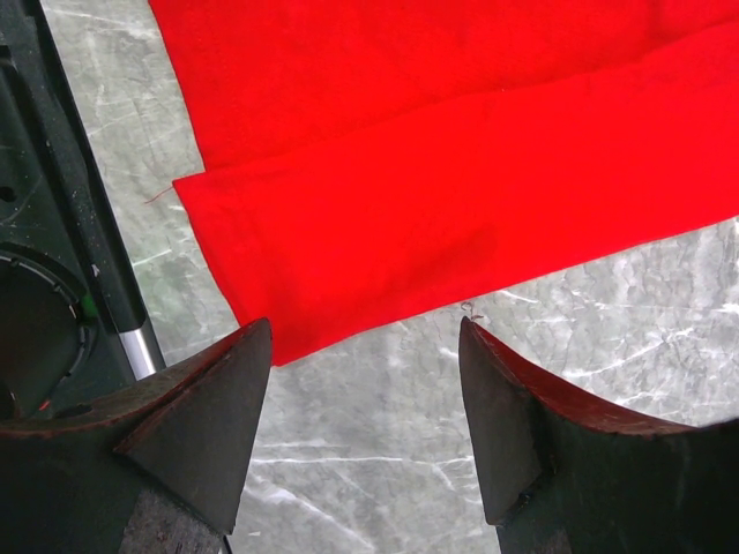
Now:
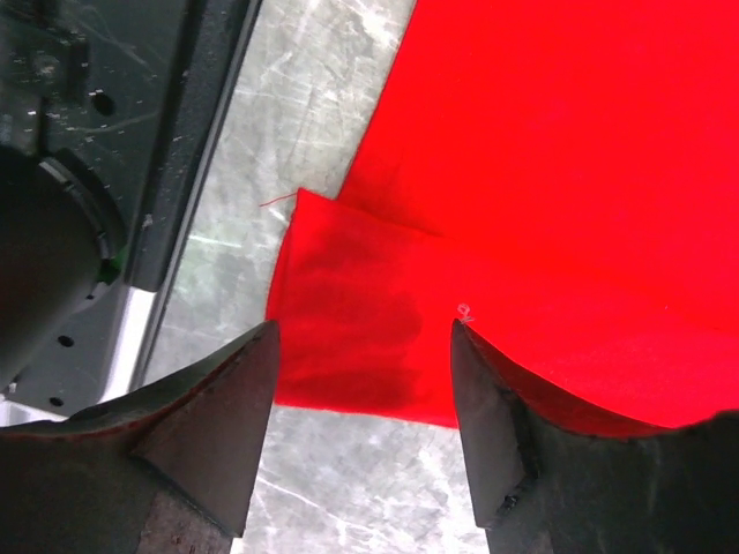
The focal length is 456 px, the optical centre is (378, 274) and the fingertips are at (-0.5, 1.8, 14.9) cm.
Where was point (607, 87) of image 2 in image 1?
out of view
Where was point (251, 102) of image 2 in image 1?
[102, 136]
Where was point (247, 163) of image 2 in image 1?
[130, 182]
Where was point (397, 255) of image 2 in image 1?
[284, 182]
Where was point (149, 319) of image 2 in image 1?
[150, 353]
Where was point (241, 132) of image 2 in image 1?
[111, 162]
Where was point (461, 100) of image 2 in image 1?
[228, 40]
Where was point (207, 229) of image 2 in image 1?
[139, 251]
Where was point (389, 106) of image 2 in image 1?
[187, 77]
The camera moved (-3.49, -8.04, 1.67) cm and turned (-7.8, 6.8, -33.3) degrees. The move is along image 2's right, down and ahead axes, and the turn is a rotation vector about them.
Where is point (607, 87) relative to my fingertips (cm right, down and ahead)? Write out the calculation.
In image 1: out of view, so can't triangulate
Depth ≈ 13.2 cm
Right of the camera = (x - centre x) * depth / focal length = (607 - 378) * 13.2 / 456 = 6.6 cm
Down from the camera = (y - centre y) * depth / focal length = (87 - 274) * 13.2 / 456 = -5.4 cm
From the fingertips = (right, down, depth) - fingertips = (6.6, -5.4, 13.2) - (-0.5, 1.8, 14.9) = (7.1, -7.2, -1.7) cm
Is that point where the fingertips would close? no
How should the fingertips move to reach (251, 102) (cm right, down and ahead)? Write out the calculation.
In image 1: (102, 136)
Lens distortion: small
Without the rotation = (102, 136) rotated by (7.8, -6.8, 33.3) degrees = (163, -115)
Shift in y = -115 - 102 = -217 px
Pixels from centre = -115 - 274 = -389 px
Depth = (focal length * move down - pixels from centre * move ahead) / shift = (456 * (-8.04) - (-389) * 1.67) / (-217) = (-3666.24 - (-649.63)) / (-217) = -3016.61 / (-217) = 13.9 cm
Right of the camera = (x - centre x) * depth / focal length = (251 - 378) * 13.9 / 456 = -3.9 cm
Down from the camera = (y - centre y) * depth / focal length = (102 - 274) * 13.9 / 456 = -5.2 cm
From the fingertips = (right, down, depth) - fingertips = (-3.9, -5.2, 13.9) - (-0.5, 1.8, 14.9) = (-3.4, -7.0, -1.0) cm
Is that point where the fingertips would close? no
